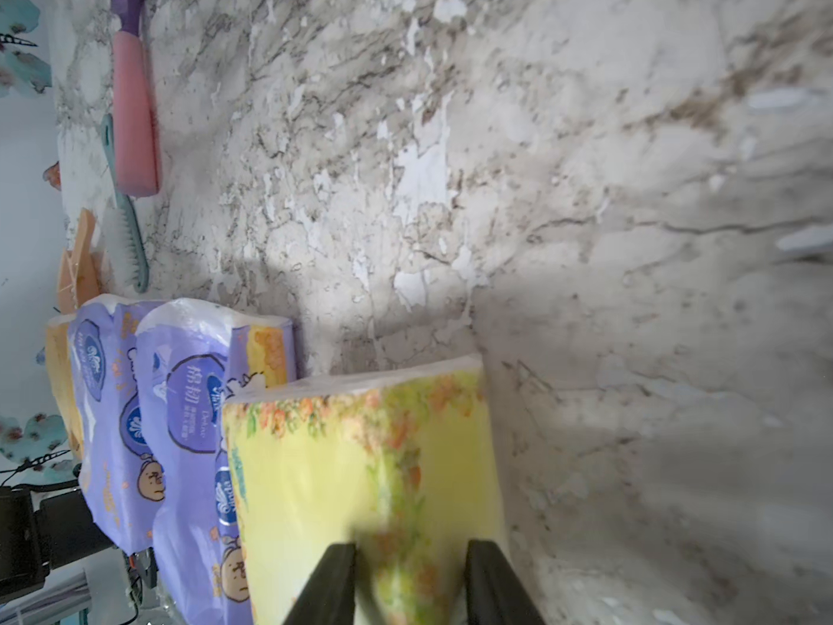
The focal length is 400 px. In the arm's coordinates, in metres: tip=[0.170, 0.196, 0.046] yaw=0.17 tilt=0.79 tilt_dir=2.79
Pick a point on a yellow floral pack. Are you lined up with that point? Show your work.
Yellow floral pack: at (321, 483)
Spot straight below the gripper: (402, 570)
Error right in the picture ≈ -0.016 m
Error up in the picture ≈ 0.019 m
Picture right, in the arm's axes = (cos(yaw), sin(yaw)) = (cos(0.17), sin(0.17)) = (0.986, 0.169)
Picture up, in the arm's axes = (-sin(yaw), cos(yaw)) = (-0.169, 0.986)
Move = error right × picture right + error up × picture up = -0.016 × (0.986, 0.169) + 0.019 × (-0.169, 0.986) = (-0.019, 0.016) m
Target = tip + move = (0.170, 0.196) + (-0.019, 0.016) = (0.151, 0.212) m
Length of the move = √((-0.019)² + 0.016²) = 0.025 m
Lined up (within 0.02 m)? 0.025 ≥ 0.02, so no
